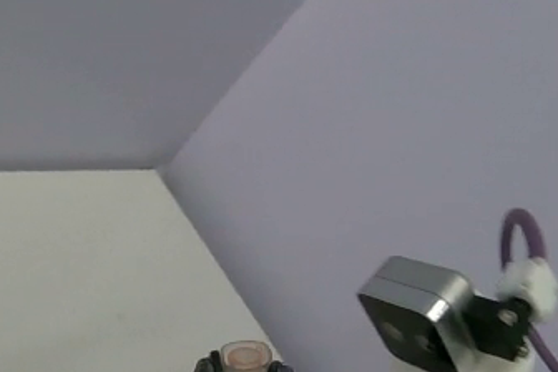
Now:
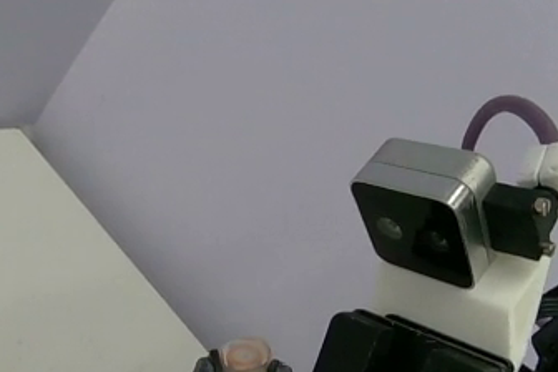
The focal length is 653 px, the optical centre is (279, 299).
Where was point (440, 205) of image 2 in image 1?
moved
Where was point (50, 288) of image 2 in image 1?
[172, 326]
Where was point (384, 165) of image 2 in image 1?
moved
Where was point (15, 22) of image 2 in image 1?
[166, 80]
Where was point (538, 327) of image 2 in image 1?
moved
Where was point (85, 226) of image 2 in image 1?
[206, 267]
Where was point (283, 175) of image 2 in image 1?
[398, 238]
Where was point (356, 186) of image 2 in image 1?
moved
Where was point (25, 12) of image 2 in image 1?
[176, 72]
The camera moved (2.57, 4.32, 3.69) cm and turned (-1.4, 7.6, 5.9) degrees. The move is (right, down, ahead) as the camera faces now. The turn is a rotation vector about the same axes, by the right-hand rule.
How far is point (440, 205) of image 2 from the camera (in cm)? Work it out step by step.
Same point in image 1: it moved, so can't triangulate
Depth ≈ 19.0 cm
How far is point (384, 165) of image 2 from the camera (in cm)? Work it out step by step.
Same point in image 1: it moved, so can't triangulate
Depth ≈ 20.9 cm
